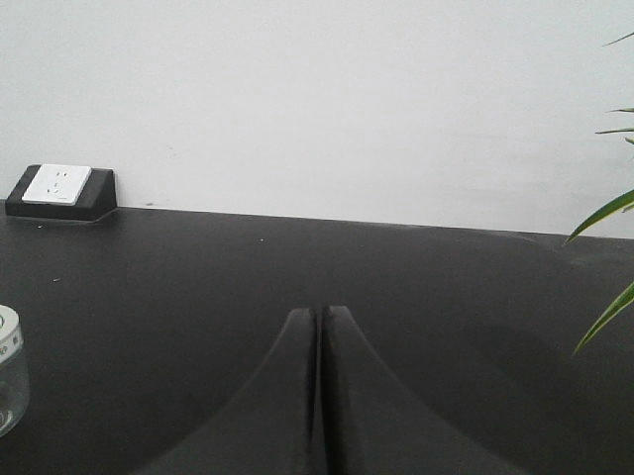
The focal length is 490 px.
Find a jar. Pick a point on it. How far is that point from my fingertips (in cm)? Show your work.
Where the fingertips would meet: at (317, 343), depth ≈ 12.0 cm
Jar: at (14, 373), depth ≈ 34.4 cm
Ahead = object depth − fingertip depth = 34.4 − 12.0 = 22.4 cm
Right of the fingertips ≈ -21.2 cm
Down from the fingertips ≈ 7.6 cm
Distance = √(ahead² + right² + down²) = √(22.4² + (-21.2)² + 7.6²) = 31.8 cm
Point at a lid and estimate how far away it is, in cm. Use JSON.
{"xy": [10, 322], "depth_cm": 35.0}
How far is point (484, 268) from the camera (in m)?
0.703
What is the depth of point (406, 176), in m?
0.851
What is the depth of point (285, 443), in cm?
6.4
